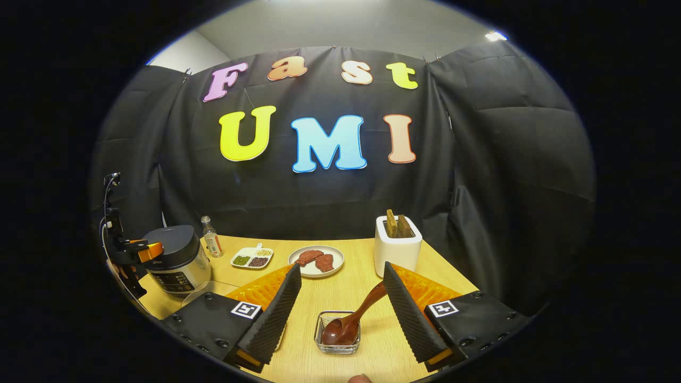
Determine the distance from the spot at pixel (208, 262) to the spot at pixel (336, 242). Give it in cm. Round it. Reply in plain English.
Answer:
A string stretched from the spot at pixel (208, 262) to the spot at pixel (336, 242) would measure 55 cm.
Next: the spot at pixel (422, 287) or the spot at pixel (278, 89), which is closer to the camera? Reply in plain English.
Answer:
Between the spot at pixel (278, 89) and the spot at pixel (422, 287), the nearer to the camera turns out to be the spot at pixel (422, 287).
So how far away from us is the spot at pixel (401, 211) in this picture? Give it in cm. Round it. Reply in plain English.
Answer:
From the viewpoint of this photo, the spot at pixel (401, 211) is 92 cm away.
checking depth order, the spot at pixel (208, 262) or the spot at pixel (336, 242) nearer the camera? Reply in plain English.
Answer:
Of the spot at pixel (208, 262) and the spot at pixel (336, 242), the shallower in depth is the spot at pixel (208, 262).
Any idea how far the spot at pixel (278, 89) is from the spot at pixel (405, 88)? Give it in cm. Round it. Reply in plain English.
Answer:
A straight line from the spot at pixel (278, 89) to the spot at pixel (405, 88) would be 77 cm long.
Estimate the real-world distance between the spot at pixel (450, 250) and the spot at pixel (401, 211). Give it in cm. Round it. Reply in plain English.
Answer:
The estimated distance from the spot at pixel (401, 211) to the spot at pixel (450, 250) is 42 cm.
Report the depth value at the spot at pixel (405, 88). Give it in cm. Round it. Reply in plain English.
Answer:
The depth at the spot at pixel (405, 88) is 81 cm.
